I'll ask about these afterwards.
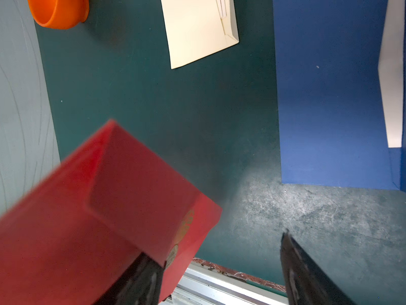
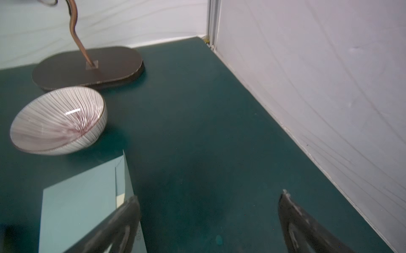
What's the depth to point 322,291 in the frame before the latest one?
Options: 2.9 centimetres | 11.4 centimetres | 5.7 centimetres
5.7 centimetres
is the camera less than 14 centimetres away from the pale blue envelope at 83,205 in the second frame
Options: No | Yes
No
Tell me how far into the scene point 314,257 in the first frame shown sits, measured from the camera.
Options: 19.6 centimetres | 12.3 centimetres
19.6 centimetres
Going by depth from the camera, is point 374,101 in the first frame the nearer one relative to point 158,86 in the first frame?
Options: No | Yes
Yes
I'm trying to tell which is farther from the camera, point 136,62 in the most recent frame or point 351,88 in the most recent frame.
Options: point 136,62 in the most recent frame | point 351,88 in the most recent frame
point 136,62 in the most recent frame
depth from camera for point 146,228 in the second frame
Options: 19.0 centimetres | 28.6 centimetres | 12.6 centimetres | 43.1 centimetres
19.0 centimetres
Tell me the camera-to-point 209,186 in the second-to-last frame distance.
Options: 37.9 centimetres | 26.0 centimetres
26.0 centimetres
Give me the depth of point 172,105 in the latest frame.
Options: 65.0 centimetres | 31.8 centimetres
31.8 centimetres
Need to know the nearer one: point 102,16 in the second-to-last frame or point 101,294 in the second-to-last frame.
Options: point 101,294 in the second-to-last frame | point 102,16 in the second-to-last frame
point 101,294 in the second-to-last frame
